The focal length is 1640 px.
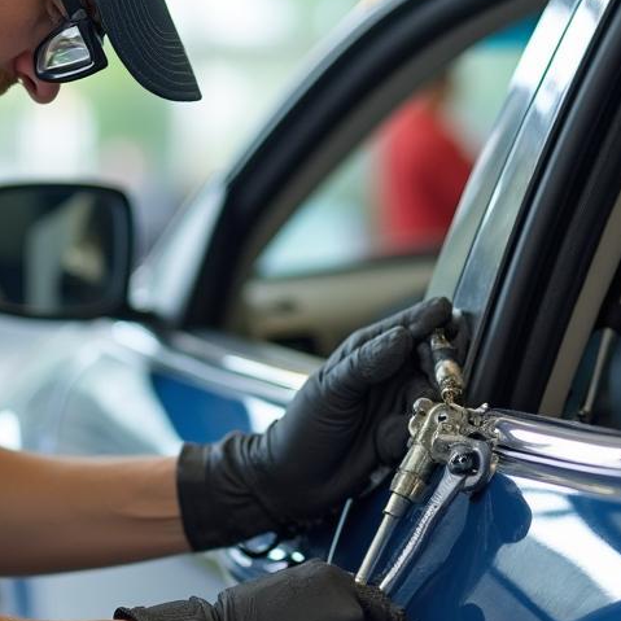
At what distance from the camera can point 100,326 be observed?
7.39 feet

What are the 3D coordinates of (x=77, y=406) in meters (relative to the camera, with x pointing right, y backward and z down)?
(-0.30, -2.10, 0.12)

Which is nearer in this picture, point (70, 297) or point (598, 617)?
point (598, 617)

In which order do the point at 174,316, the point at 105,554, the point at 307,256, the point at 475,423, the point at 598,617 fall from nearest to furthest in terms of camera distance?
1. the point at 598,617
2. the point at 475,423
3. the point at 105,554
4. the point at 174,316
5. the point at 307,256

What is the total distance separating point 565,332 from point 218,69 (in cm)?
1209

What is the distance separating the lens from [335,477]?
1428 millimetres

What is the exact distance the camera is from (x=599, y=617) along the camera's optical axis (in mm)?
1004

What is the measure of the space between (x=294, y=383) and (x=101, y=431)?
0.44 m

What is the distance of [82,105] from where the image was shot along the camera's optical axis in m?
13.5

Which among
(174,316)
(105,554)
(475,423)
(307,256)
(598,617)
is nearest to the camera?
(598,617)

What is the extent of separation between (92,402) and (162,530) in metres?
0.44

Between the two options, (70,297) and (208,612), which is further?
(70,297)

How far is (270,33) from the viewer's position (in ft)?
43.5

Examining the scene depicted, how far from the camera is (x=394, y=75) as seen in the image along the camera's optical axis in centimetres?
179

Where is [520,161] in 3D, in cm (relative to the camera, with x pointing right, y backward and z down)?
(17, -135, -12)

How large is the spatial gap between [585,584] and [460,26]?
802 mm

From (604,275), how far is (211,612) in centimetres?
42

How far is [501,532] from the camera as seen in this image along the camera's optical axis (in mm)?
1121

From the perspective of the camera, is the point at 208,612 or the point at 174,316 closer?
the point at 208,612

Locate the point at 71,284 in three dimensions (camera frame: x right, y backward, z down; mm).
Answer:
(-312, -2131, -34)

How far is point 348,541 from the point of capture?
4.47 ft

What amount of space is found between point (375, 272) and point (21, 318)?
22.9 inches

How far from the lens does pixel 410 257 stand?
2619 millimetres
